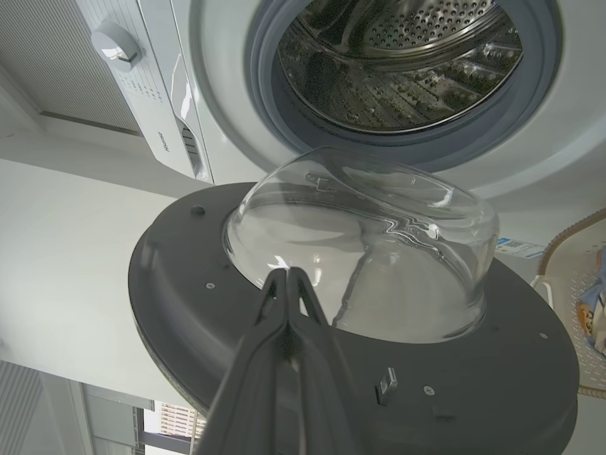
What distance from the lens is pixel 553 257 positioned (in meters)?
0.480

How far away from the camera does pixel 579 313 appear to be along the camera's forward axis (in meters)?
0.460

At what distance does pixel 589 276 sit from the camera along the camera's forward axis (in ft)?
1.508

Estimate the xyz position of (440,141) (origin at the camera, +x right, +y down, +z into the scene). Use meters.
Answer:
(0.185, -0.116, 0.439)

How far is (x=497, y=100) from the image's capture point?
1.248ft

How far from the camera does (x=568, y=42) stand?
0.294 meters

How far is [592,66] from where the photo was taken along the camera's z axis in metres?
0.308

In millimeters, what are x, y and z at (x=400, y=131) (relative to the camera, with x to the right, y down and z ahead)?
(137, -135, 454)

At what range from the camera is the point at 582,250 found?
18.55 inches

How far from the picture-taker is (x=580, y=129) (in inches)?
14.72

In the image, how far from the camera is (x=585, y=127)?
369 mm

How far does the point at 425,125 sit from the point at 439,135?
0.94 inches

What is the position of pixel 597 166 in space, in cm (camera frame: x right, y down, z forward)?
(37.4, -7.8, 41.3)
